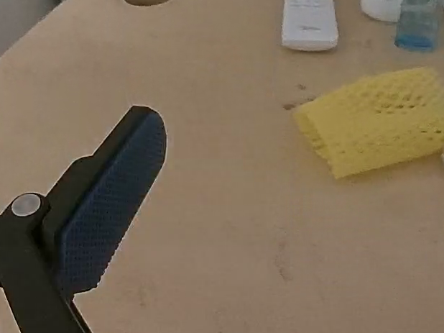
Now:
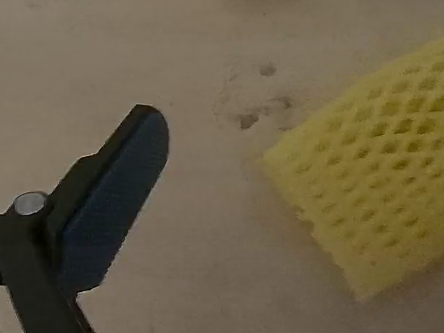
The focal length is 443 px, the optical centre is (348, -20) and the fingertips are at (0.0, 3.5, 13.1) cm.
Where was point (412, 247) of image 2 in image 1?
[370, 157]
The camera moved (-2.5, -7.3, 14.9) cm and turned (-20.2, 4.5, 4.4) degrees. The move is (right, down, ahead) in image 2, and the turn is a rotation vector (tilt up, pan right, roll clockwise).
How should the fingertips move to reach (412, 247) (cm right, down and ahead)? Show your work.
In image 1: (370, 157)
Lens distortion: too large to triangulate
Depth ≈ 11.8 cm
Right of the camera ≈ 1.9 cm
Down from the camera ≈ 8.2 cm
From the fingertips = (right, down, depth) - fingertips = (1.9, 8.2, 11.8) - (0.0, 3.5, 13.1) = (1.9, 4.7, -1.3) cm
Between the fingers? no
